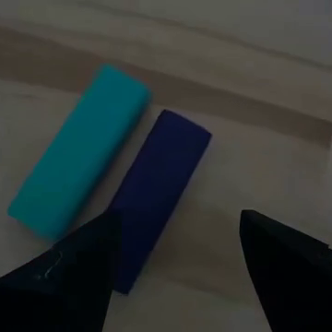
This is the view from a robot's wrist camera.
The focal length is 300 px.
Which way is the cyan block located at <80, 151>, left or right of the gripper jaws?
Left
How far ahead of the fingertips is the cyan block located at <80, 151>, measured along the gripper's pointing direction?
0.02m
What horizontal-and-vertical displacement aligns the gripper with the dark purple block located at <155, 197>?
Left: 0.01m / up: 0.00m
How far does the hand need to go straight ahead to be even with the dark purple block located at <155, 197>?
0.01m
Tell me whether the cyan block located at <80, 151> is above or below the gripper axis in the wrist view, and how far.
Up: 0.02m
